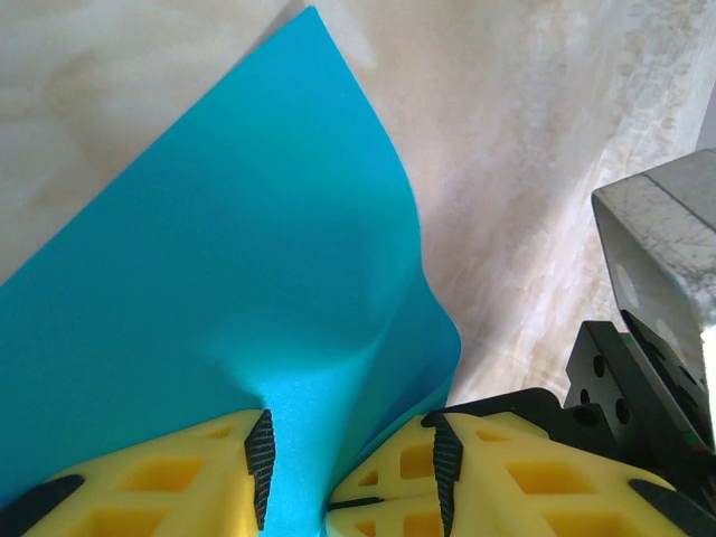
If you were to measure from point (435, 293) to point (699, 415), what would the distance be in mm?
73

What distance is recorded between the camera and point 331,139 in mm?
84

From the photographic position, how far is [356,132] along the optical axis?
8.8 cm

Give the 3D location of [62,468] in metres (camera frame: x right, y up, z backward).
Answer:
(-0.043, -0.029, -0.064)

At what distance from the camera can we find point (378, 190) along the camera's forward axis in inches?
3.85

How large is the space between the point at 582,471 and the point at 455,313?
0.277 feet

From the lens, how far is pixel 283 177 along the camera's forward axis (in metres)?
0.08

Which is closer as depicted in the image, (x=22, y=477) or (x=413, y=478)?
(x=22, y=477)

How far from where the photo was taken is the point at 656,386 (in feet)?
0.40

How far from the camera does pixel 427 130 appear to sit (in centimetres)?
10.8

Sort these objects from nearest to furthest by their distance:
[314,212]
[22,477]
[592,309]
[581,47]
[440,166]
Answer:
[22,477] → [314,212] → [440,166] → [581,47] → [592,309]

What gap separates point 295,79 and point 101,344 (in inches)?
2.07

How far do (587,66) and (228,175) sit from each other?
163 millimetres

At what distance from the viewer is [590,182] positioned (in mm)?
217

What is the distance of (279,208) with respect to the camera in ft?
0.26

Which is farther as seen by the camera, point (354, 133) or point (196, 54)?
point (354, 133)

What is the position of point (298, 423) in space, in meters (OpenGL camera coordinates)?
(-0.012, -0.035, -0.101)
